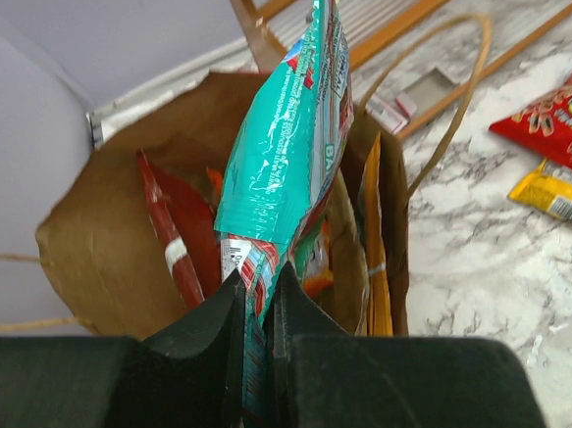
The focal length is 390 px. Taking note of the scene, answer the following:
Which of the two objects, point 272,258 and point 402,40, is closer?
point 272,258

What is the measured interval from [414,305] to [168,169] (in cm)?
31.1

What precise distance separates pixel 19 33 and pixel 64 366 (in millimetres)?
668

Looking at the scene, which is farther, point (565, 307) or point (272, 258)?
point (565, 307)

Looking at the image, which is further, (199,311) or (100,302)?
(100,302)

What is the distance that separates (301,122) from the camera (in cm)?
11.2

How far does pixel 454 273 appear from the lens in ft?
1.470

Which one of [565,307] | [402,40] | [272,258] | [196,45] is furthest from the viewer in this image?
[196,45]

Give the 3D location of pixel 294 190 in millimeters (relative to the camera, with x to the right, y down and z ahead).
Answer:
(3, -7, 111)

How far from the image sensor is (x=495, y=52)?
1.757 feet

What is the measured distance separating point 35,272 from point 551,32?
727mm

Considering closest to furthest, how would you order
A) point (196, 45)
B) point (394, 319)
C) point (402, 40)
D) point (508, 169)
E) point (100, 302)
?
point (394, 319) < point (100, 302) < point (508, 169) < point (402, 40) < point (196, 45)

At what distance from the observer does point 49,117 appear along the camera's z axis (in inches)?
22.12

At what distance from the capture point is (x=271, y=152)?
0.112 m

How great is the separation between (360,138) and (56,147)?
0.482 meters

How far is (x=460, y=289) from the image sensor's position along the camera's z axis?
1.446ft

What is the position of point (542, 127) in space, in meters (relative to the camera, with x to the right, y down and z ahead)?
(0.292, -0.098, 0.438)

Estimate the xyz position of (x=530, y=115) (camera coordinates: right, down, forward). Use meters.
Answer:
(0.287, -0.116, 0.452)

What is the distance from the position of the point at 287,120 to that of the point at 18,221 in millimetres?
445

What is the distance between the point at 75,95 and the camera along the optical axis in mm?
646

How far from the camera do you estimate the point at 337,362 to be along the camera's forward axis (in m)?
0.032

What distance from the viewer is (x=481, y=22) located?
55.1cm

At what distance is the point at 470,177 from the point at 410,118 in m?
0.108
